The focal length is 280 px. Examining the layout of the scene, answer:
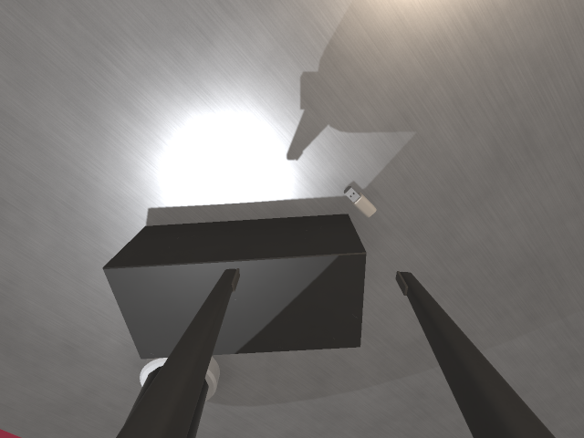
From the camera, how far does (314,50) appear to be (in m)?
0.204

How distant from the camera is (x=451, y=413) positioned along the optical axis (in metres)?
0.394

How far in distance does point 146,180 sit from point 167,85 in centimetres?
8.1

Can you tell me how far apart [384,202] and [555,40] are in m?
0.165

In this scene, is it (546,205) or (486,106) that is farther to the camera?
(546,205)

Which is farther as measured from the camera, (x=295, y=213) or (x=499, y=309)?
(x=499, y=309)

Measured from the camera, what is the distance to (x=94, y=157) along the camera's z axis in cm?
23.5

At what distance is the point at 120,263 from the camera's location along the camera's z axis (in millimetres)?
205

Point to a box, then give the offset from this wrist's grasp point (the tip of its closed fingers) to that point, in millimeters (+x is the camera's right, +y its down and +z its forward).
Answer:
(271, 297), offset (-29, 30, 62)

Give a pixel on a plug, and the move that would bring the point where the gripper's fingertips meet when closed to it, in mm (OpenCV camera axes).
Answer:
(359, 202), offset (45, -44, 91)

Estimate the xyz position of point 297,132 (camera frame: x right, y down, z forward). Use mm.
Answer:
(5, -70, 228)

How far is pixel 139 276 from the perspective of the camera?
0.668 ft

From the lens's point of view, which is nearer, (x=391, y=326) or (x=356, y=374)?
(x=391, y=326)

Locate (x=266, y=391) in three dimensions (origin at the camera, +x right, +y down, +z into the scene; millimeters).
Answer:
(-33, 228, 368)

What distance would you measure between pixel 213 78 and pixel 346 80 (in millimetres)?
101

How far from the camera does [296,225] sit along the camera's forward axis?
0.797 ft

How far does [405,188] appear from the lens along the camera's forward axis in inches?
9.85

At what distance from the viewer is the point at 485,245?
277 mm

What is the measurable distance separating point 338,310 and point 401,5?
0.225 metres
